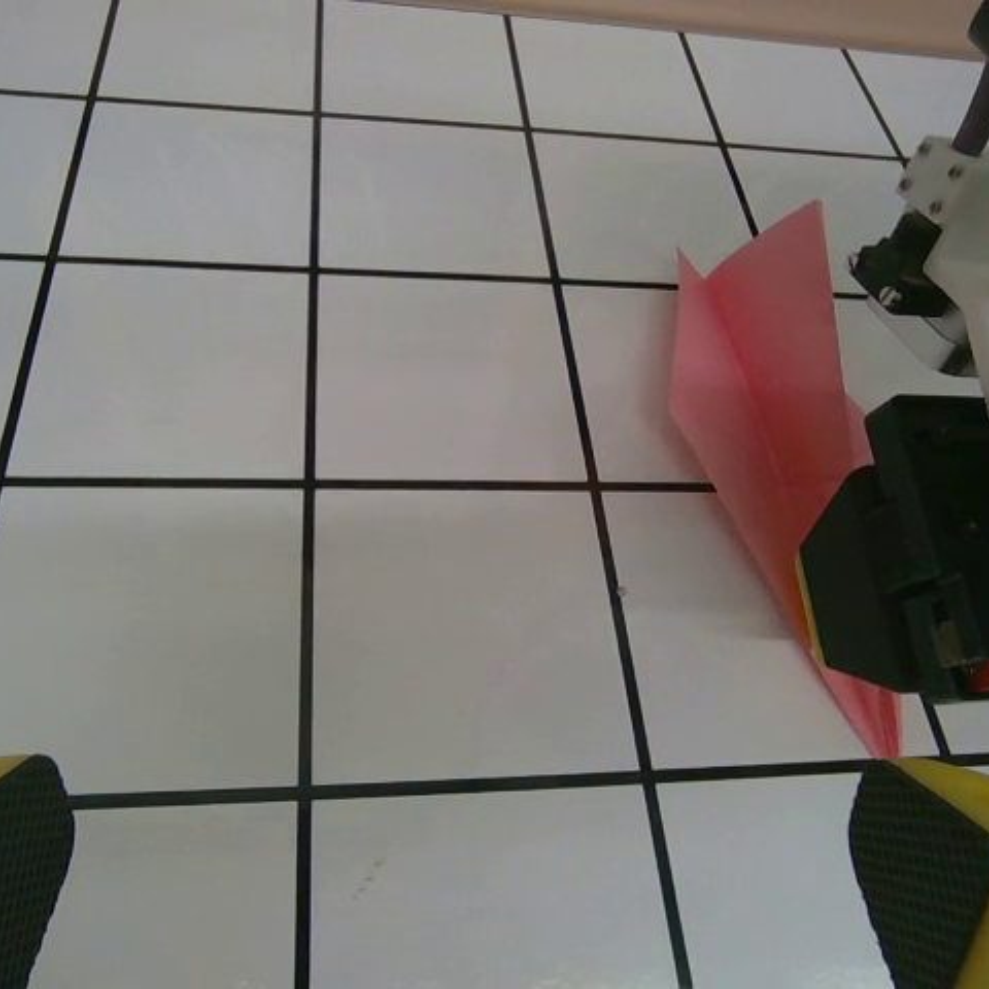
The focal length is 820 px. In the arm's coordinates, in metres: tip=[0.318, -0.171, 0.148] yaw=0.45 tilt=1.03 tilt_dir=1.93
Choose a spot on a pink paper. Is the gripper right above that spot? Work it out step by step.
Pink paper: pixel (763, 406)
Spot straight below the gripper: (372, 914)
Gap right in the picture ≈ 0.138 m
Gap up in the picture ≈ 0.175 m
Picture right, in the arm's axes = (cos(yaw), sin(yaw)) = (cos(0.45), sin(0.45)) = (0.900, 0.435)
Picture up, in the arm's axes = (-sin(yaw), cos(yaw)) = (-0.435, 0.900)
Move = gap right × picture right + gap up × picture up = 0.138 × (0.900, 0.435) + 0.175 × (-0.435, 0.900) = (0.048, 0.218) m
Target = tip + move = (0.318, -0.171) + (0.048, 0.218) = (0.366, 0.047) m
Length of the move = √(0.048² + 0.218²) = 0.223 m
Lined up (within 0.02 m)? 0.223 ≥ 0.02, so no
